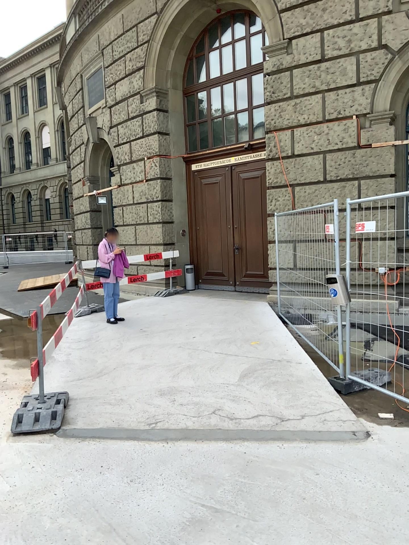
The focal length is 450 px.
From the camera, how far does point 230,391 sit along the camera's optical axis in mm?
4520

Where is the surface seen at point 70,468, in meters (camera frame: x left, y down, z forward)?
(0.94, 1.37, 3.15)

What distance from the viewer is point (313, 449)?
337 centimetres

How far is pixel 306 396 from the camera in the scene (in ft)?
14.3

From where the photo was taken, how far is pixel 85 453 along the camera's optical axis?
3.38m

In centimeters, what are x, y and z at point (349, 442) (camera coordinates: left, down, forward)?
(-110, 131, 345)

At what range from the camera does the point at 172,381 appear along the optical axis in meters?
4.84

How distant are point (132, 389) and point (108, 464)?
4.65 ft

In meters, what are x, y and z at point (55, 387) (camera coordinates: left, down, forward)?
(1.55, 1.21, 4.70)

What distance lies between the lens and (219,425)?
149 inches

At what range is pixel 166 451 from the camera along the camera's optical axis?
3395 mm

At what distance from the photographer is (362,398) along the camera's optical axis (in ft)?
14.5

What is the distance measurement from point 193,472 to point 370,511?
112 centimetres

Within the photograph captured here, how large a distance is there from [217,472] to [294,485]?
509 millimetres

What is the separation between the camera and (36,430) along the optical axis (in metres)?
3.72
